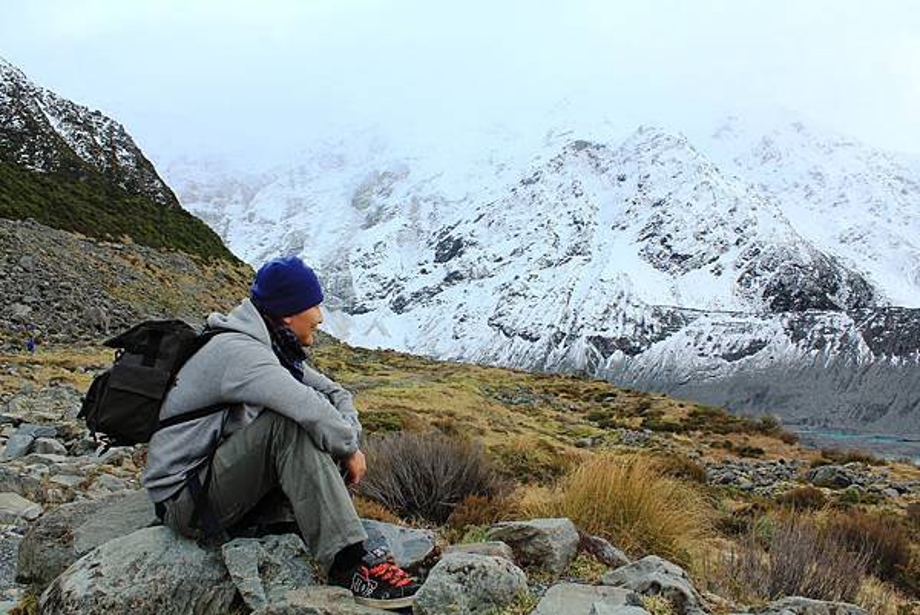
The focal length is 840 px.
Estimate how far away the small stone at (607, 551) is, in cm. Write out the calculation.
Endpoints: (580, 534), (624, 565)
True size ≈ 35.1 cm
Size in the image = √((624 − 580)² + (565 − 534)²) = 54 px
Distance from the camera = focal length × true size ÷ size in the image = 840 × 35.1 ÷ 54 = 546.0 cm
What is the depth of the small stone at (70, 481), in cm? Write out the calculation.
Endpoints: (49, 478), (85, 482)
True size ≈ 33.5 cm
Size in the image = √((85 − 49)² + (482 − 478)²) = 36 px
Distance from the camera = focal length × true size ÷ size in the image = 840 × 33.5 ÷ 36 = 781.7 cm
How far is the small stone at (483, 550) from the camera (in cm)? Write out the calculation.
Endpoints: (444, 549), (514, 555)
True size ≈ 39.3 cm
Size in the image = √((514 − 444)² + (555 − 549)²) = 70 px
Distance from the camera = focal length × true size ÷ size in the image = 840 × 39.3 ÷ 70 = 471.6 cm
